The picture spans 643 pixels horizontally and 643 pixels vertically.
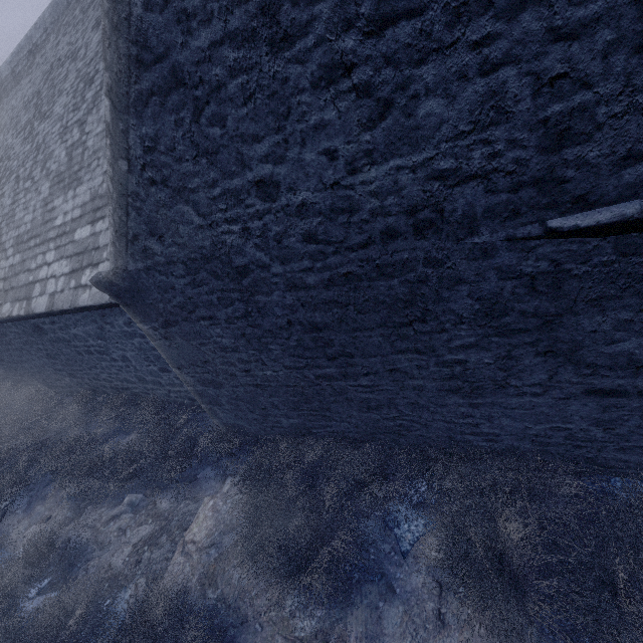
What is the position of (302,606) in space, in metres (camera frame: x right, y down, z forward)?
(-0.19, 2.90, 3.27)

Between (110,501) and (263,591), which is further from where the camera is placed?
(110,501)

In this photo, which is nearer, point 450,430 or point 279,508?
point 450,430

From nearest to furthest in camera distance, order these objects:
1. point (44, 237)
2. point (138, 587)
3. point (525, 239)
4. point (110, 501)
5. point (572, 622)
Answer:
point (525, 239)
point (572, 622)
point (138, 587)
point (110, 501)
point (44, 237)

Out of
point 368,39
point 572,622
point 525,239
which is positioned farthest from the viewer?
point 572,622

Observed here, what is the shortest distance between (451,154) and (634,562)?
3.41 meters

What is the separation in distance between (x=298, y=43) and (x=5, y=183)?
10.6 m

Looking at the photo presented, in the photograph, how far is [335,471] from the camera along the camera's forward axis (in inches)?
161

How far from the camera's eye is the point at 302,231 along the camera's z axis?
2.65 metres

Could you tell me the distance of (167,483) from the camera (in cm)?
524

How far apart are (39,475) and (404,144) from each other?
8.54 metres

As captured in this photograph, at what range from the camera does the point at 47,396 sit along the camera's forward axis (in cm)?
909

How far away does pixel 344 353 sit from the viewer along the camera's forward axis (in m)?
3.37

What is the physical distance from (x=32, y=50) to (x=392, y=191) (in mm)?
14229

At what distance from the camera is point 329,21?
1791 millimetres

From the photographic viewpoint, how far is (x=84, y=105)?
21.0 ft

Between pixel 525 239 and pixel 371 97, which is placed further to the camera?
pixel 525 239

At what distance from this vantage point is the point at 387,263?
2.59 m

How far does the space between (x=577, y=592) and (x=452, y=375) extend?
6.44ft

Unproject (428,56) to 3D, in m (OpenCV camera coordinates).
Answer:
(0.58, -1.44, 1.75)

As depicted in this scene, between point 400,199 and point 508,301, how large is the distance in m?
1.15

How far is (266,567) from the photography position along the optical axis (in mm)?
3619

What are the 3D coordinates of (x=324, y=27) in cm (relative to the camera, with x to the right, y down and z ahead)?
(1, -166, 181)
